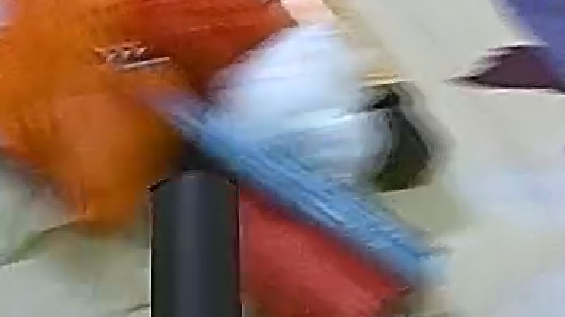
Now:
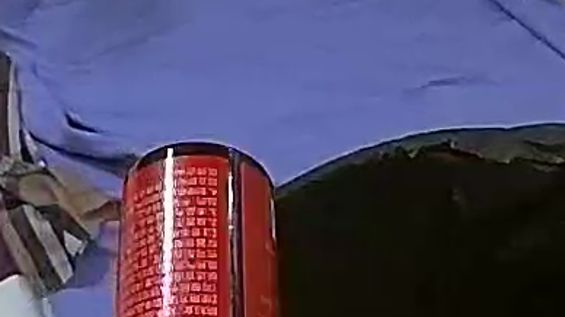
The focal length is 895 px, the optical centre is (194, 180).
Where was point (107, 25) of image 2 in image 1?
hidden
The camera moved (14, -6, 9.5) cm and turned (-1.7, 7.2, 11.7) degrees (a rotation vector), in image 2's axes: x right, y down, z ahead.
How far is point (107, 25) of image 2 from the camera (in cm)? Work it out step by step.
In image 1: hidden, so can't triangulate
Estimated depth: about 132.7 cm
